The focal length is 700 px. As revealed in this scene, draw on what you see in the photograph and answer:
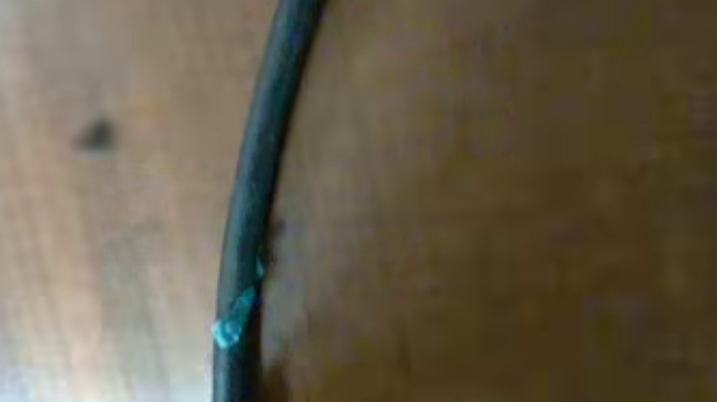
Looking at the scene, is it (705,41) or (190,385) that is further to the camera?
(190,385)

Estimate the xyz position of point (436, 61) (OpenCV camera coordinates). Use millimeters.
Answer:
(7, -14, 75)

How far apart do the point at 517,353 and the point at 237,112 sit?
0.04 meters

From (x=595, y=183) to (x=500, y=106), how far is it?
0.039 feet

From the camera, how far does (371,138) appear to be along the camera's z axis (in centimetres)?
7.8

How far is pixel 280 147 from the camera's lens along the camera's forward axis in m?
0.08

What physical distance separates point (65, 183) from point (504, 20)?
5.7 cm

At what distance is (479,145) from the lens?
0.249 ft

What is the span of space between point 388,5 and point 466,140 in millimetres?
16

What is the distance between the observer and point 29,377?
3.88 inches

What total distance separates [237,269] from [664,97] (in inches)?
1.83

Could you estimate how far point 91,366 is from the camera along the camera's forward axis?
95mm

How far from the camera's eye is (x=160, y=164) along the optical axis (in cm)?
8.5

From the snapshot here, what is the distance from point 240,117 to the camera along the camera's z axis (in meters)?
0.08

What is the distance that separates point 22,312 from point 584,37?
80 millimetres

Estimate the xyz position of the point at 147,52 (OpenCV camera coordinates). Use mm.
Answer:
(-25, -17, 81)

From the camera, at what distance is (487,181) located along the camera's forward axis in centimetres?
7.6

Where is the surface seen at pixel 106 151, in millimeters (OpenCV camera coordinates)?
(-32, -6, 86)

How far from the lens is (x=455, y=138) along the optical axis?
3.00 inches
